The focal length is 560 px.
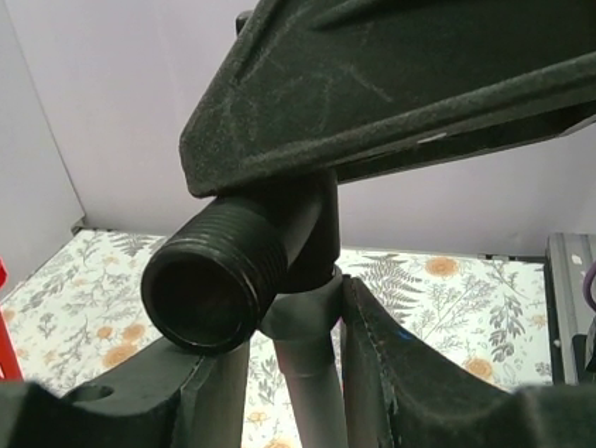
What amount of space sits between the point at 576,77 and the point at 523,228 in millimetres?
713

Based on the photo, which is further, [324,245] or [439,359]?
[324,245]

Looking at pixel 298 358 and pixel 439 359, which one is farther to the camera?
pixel 298 358

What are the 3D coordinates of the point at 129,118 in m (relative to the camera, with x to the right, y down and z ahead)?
(-0.250, -0.157, 0.819)

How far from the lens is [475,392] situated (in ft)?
0.235

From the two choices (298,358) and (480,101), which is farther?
(298,358)

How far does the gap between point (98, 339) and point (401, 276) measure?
387mm

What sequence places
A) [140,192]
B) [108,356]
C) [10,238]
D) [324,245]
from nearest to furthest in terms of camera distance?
[324,245]
[108,356]
[10,238]
[140,192]

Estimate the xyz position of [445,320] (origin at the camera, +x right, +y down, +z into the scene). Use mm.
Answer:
(169, 110, 633)

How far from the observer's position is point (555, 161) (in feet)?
2.219

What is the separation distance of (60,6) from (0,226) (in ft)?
1.060

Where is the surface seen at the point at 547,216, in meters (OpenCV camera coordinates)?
(0.326, -0.009, 0.720)

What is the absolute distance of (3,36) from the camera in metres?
0.775

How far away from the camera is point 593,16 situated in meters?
0.081

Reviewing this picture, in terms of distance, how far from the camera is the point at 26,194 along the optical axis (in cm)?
83.6

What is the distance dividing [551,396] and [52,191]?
0.946m

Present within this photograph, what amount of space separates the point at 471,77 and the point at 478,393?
4.7 cm

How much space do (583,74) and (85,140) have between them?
2.898ft

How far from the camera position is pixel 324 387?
14.2 cm

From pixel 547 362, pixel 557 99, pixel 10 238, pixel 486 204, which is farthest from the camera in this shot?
pixel 10 238

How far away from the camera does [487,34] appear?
85 mm

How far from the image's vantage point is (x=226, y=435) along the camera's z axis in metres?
0.102

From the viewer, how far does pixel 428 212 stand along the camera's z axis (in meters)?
0.766
